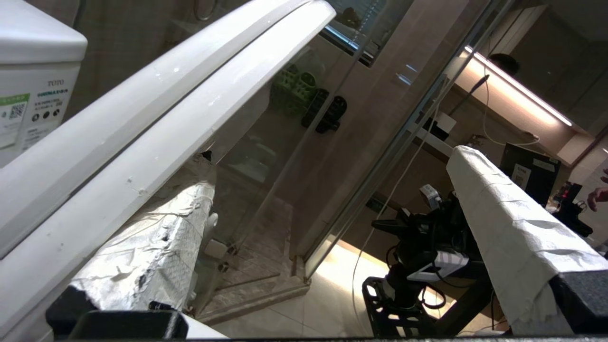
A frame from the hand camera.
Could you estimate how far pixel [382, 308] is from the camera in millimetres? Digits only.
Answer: 718
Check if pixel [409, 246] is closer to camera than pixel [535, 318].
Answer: No.
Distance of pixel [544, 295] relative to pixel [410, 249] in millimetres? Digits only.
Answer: 638
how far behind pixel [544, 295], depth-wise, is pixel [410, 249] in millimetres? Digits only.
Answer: 600
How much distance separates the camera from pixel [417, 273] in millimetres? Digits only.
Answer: 659
